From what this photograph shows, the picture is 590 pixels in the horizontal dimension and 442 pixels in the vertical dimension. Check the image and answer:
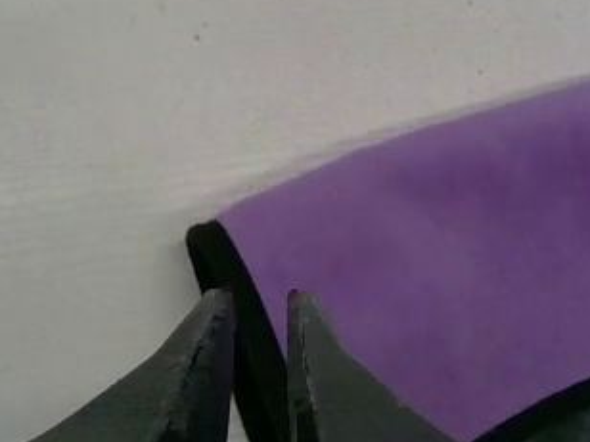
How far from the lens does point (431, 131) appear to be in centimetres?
29.2

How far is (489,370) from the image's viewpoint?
26.9 centimetres

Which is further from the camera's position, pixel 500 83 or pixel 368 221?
pixel 500 83

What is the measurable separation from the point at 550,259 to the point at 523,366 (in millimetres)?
42

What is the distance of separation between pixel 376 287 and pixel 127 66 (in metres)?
0.13

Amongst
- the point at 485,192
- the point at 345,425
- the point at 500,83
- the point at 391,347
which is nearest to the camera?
the point at 345,425

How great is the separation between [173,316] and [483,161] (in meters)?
0.13

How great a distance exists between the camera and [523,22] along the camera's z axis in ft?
1.05

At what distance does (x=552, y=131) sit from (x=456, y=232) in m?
0.06

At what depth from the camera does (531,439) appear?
276 mm

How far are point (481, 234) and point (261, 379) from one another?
97mm

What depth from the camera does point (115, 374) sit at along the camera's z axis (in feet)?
0.89

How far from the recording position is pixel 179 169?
283 millimetres

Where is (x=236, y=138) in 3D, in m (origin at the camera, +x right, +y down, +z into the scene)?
(-0.023, -0.032, 0.289)

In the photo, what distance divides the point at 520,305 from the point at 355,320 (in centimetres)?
6.4

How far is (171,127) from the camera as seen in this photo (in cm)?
28.4

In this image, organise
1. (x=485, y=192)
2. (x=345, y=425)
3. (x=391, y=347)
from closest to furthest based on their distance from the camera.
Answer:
(x=345, y=425), (x=391, y=347), (x=485, y=192)

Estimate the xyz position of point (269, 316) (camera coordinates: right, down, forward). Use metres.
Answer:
(-0.009, 0.032, 0.256)

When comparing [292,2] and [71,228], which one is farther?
[292,2]

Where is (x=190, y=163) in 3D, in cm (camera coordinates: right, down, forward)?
(-4.0, -2.2, 28.4)

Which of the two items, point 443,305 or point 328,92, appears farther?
point 328,92

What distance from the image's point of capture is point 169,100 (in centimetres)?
28.5

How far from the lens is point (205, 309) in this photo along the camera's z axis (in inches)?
5.17
